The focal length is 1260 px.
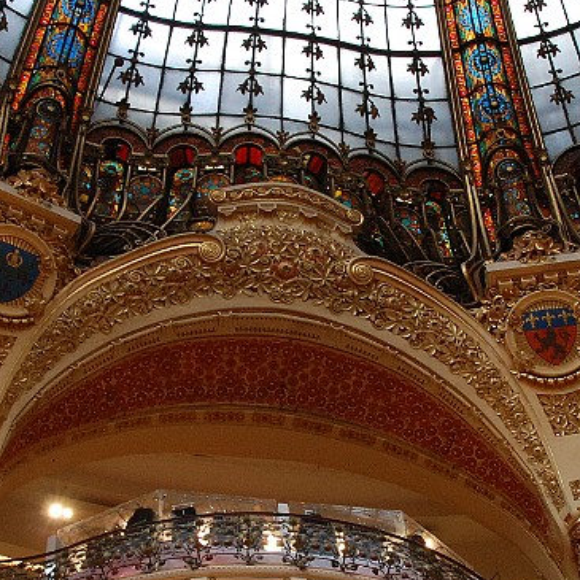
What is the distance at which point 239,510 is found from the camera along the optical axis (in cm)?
1384

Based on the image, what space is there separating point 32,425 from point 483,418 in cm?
534

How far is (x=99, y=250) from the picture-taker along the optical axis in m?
15.5

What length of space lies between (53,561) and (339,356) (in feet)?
14.9

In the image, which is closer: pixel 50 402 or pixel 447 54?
pixel 50 402

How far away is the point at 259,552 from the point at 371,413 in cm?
357

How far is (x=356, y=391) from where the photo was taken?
15823mm

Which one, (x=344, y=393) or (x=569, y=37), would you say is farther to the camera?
(x=569, y=37)

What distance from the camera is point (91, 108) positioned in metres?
17.2

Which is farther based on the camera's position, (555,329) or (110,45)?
(110,45)

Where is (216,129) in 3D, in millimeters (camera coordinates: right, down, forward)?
(-978, -2140, 16997)

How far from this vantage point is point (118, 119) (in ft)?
56.6

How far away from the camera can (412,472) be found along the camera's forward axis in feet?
52.1

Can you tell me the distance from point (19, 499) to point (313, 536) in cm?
398

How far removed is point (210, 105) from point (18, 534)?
677 centimetres

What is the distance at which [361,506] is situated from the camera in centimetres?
1602

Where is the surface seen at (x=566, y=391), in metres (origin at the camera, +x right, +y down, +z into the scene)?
(3.30, 1.22, 15.01)

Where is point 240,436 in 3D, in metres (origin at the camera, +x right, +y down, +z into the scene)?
(-0.62, 1.84, 15.80)

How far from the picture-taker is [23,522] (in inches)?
590

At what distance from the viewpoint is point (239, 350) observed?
1559 cm

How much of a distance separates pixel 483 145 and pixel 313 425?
188 inches
